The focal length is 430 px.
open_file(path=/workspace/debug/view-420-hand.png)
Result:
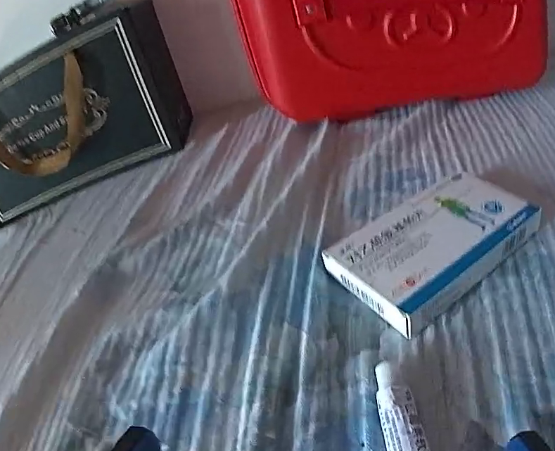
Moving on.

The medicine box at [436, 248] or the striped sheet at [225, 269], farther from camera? striped sheet
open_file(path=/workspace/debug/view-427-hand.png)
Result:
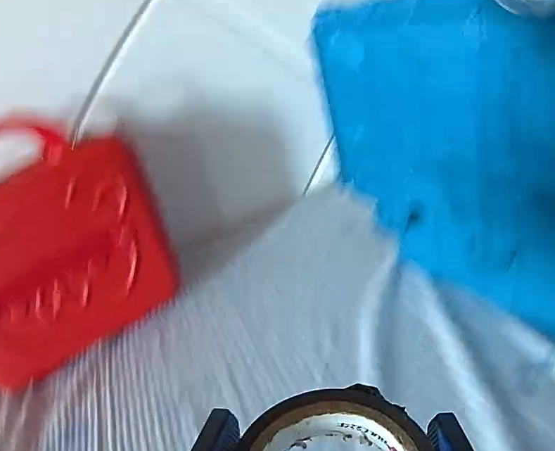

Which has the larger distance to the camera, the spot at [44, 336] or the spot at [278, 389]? spot at [44, 336]
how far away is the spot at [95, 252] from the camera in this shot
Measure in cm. 45.0
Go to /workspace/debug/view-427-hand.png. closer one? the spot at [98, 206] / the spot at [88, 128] spot at [98, 206]
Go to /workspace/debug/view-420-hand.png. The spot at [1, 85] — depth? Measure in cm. 38.9
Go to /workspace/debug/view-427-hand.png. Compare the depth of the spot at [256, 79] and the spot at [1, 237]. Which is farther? spot at [256, 79]
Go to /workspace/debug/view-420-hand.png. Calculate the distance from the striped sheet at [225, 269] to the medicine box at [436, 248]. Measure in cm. 13.5
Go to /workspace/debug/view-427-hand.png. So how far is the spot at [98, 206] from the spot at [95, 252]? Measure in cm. 5.1
